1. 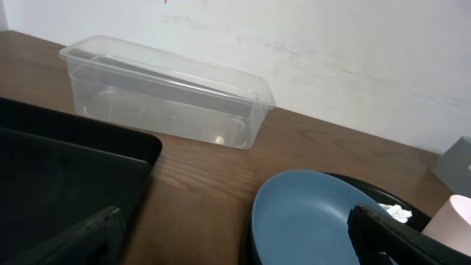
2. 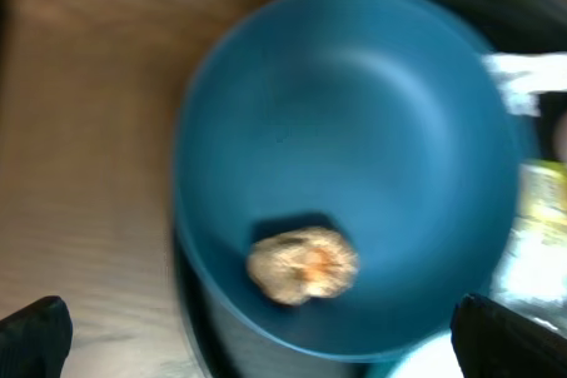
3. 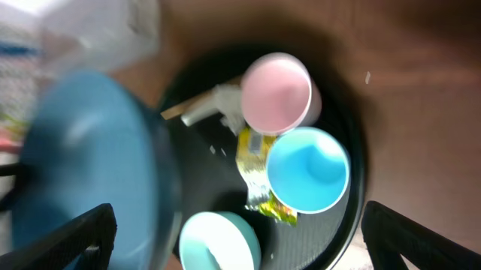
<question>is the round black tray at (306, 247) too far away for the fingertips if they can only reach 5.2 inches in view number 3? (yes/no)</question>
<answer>yes</answer>
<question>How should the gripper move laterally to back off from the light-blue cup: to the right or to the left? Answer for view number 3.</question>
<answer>left</answer>
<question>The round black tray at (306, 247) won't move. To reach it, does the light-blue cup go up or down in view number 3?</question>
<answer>down</answer>
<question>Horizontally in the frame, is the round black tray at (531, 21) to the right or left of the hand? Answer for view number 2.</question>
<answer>right</answer>
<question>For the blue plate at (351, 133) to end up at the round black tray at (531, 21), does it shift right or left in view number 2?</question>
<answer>right</answer>
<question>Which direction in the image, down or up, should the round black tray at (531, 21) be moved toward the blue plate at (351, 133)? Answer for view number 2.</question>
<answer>down</answer>
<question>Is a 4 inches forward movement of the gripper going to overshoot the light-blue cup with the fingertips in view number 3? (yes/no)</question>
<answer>no</answer>
